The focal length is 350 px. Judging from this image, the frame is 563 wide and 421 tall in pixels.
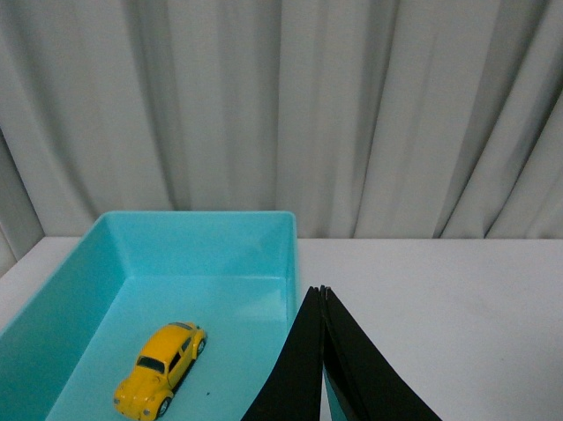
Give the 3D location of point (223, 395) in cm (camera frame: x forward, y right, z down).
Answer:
(34.0, -5.6, 18.1)

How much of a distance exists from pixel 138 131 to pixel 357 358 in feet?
1.501

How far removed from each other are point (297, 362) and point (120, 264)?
45.9 cm

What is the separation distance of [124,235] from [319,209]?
0.278 meters

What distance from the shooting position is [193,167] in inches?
19.29

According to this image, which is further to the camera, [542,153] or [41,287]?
[542,153]

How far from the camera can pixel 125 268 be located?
478 mm

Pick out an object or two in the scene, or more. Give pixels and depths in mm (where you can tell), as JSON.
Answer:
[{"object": "turquoise bin", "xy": [264, 221]}, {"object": "yellow beetle toy", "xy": [161, 382], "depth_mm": 316}]

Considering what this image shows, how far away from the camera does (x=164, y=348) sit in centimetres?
33.4

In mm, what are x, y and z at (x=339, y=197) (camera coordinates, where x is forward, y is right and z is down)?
(530, 87, -19)

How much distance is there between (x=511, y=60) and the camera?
0.429 metres

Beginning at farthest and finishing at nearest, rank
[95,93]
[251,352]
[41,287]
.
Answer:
[95,93] → [251,352] → [41,287]

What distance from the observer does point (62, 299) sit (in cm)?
35.2

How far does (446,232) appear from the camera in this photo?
579 mm

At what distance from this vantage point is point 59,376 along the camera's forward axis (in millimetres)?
339

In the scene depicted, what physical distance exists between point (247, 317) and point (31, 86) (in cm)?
39.3

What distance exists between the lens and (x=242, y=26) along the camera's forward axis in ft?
1.319
